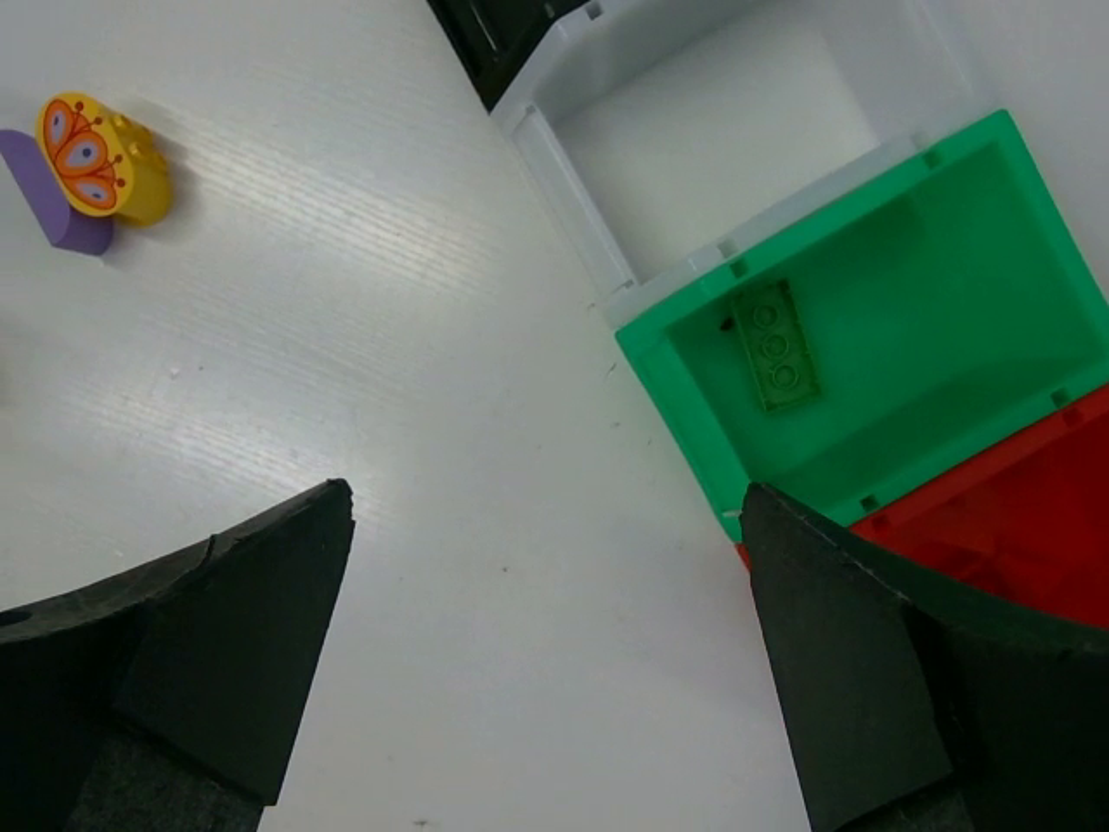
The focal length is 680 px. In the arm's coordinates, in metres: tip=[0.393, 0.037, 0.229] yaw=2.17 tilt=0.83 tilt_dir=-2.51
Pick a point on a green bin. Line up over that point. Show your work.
Green bin: at (936, 295)
Where the gripper would land: (581, 428)
Error right in the picture ≈ 0.184 m
Error up in the picture ≈ 0.069 m
Picture right, in the arm's axes = (cos(yaw), sin(yaw)) = (cos(2.17), sin(2.17)) = (-0.564, 0.826)
Picture up, in the arm's axes = (-sin(yaw), cos(yaw)) = (-0.826, -0.564)
Move = error right × picture right + error up × picture up = 0.184 × (-0.564, 0.826) + 0.069 × (-0.826, -0.564) = (-0.161, 0.113) m
Goal = tip + move = (0.393, 0.037) + (-0.161, 0.113) = (0.232, 0.150) m
Length of the move = √((-0.161)² + 0.113²) = 0.197 m
Already lined up (within 0.02 m)? 0.197 ≥ 0.02, so no
